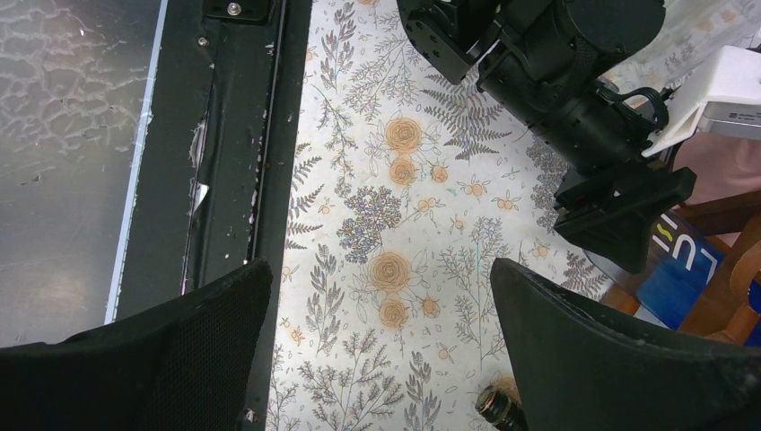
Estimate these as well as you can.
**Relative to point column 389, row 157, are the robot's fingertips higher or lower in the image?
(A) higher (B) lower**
B

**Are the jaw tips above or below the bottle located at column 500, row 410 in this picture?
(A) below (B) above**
B

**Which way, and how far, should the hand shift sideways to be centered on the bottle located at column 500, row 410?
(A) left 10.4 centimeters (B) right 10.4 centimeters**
B

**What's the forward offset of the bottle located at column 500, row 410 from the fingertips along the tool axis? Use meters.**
0.008 meters

